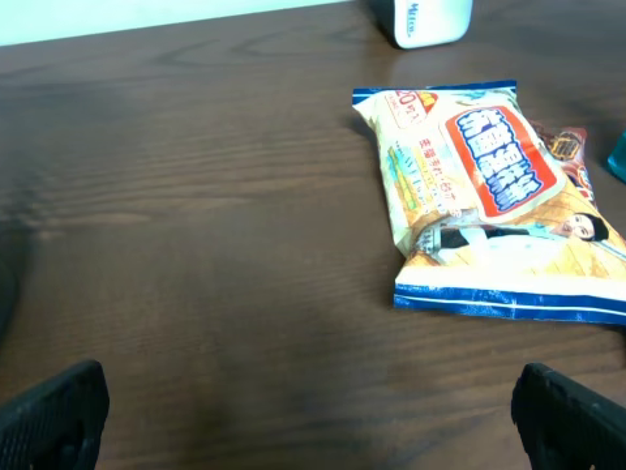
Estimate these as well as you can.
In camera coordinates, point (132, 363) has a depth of 0.23 m.
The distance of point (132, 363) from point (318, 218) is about 0.15 m.
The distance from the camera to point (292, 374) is 0.23 m.
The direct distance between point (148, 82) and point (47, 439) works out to 0.42 m.
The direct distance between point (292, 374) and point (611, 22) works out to 0.56 m.
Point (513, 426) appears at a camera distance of 0.21 m.
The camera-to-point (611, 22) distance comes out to 0.50 m.
